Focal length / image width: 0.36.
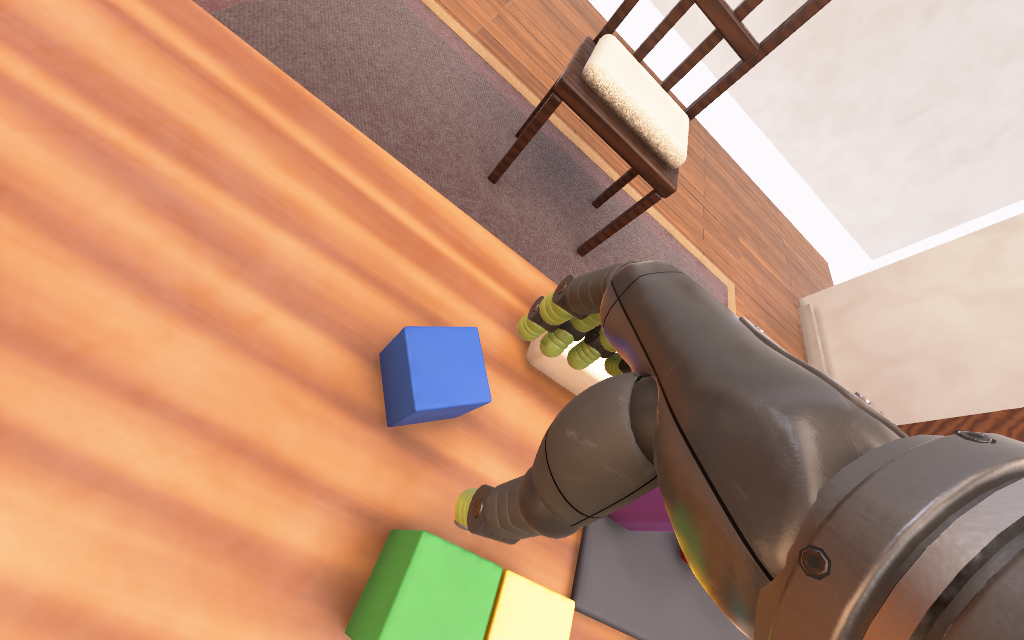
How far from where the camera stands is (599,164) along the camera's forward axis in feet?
7.260

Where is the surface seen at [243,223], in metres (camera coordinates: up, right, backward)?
(0.071, -0.197, -0.289)

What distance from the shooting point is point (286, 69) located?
1.273 meters

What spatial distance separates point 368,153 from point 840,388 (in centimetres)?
40.2

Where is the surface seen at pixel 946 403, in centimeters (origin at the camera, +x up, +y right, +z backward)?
(-45.8, 238.2, -216.3)

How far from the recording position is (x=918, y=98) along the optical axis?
4327mm

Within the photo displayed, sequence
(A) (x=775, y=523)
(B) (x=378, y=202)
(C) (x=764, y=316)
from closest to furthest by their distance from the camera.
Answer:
(A) (x=775, y=523)
(B) (x=378, y=202)
(C) (x=764, y=316)

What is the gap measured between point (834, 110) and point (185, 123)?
20.838 feet

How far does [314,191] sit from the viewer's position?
331mm

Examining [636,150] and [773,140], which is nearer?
[636,150]

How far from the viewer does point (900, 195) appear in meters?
5.075

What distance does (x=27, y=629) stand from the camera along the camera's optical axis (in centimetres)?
17.2

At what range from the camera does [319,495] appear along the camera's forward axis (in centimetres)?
25.0

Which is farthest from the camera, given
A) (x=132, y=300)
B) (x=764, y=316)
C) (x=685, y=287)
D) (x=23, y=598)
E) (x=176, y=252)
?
(x=764, y=316)

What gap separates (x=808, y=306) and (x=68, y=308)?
3895mm

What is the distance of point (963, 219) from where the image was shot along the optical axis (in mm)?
5061

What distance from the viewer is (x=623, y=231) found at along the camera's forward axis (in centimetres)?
206.7

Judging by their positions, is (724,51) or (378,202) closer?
(378,202)

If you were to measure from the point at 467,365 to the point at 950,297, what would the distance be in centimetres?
348.7

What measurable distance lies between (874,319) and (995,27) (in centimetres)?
367.4

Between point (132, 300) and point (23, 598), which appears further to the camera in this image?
point (132, 300)

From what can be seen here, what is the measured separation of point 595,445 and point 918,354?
3.366 meters

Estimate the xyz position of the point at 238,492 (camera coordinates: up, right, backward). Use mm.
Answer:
(-100, -159, -229)
